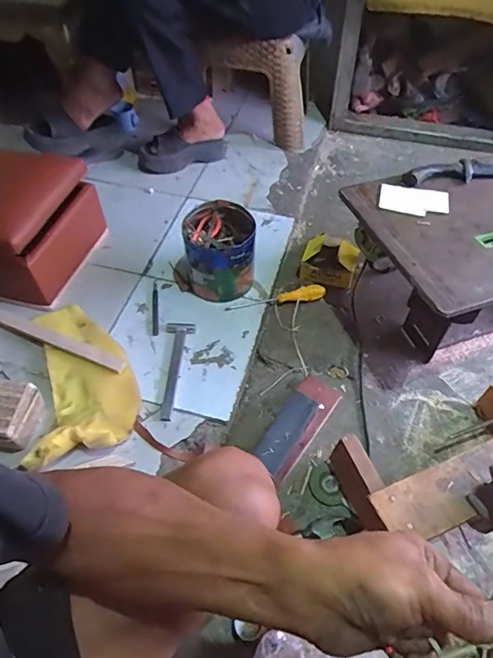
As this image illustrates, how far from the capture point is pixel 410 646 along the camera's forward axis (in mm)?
296

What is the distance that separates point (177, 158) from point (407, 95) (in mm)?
809

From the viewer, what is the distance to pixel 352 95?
56.14 inches

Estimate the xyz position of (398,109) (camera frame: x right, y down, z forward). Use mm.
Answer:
(503, -727, 1508)

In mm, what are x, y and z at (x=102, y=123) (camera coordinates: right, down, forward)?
(-351, -501, 1113)

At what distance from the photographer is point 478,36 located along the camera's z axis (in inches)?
50.83

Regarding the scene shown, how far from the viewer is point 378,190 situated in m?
0.844

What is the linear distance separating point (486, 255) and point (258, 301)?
0.443 meters

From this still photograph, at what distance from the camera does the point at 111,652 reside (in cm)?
38.6

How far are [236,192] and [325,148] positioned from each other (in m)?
0.342

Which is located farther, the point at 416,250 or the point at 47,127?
the point at 47,127

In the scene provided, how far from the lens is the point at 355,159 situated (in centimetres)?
139.0

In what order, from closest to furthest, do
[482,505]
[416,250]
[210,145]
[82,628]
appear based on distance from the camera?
[82,628]
[482,505]
[416,250]
[210,145]

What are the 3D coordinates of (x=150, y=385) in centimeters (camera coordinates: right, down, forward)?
(-17.8, 10.4, 84.7)

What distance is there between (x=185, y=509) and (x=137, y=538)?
0.040 meters

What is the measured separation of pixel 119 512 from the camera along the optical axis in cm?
34.8

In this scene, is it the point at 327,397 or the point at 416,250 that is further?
the point at 327,397

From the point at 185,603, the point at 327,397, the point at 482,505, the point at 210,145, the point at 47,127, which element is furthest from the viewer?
the point at 210,145

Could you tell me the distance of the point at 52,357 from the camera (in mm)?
862

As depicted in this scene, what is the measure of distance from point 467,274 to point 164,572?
0.632 m

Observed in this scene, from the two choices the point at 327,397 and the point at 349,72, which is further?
the point at 349,72

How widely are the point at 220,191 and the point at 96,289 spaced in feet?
1.468

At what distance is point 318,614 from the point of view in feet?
0.928
